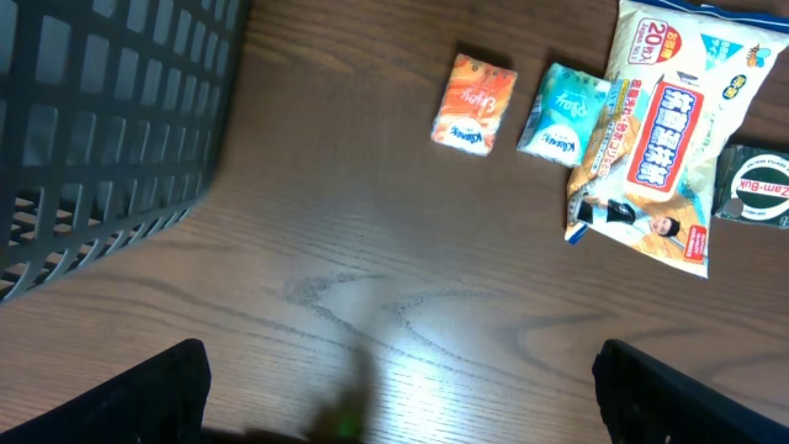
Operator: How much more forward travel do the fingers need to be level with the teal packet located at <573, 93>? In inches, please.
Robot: 10.6 inches
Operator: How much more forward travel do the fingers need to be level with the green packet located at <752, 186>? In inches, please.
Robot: 9.7 inches
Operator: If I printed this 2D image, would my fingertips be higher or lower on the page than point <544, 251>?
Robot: lower
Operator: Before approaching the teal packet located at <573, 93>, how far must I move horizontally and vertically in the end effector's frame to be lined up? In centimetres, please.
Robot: right 14.4 centimetres, then up 2.4 centimetres
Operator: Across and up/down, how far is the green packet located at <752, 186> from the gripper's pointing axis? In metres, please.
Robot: right 0.302 metres, then down 0.049 metres
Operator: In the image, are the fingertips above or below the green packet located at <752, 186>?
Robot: below
